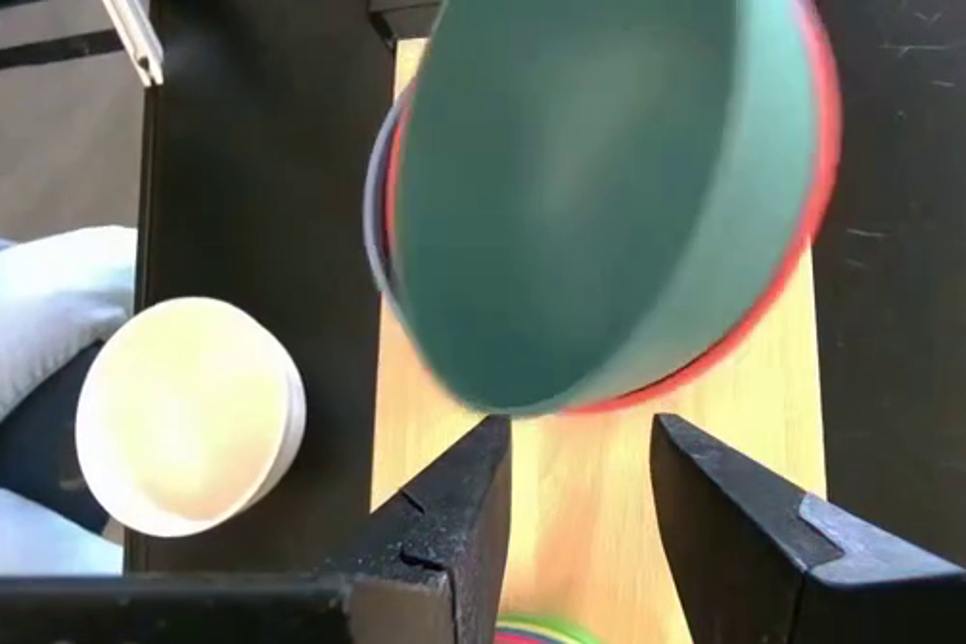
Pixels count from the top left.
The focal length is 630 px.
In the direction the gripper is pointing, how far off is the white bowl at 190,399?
12.2 inches

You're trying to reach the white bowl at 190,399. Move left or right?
left

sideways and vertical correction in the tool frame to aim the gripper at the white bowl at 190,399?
10.2 inches to the left and 5.4 inches down

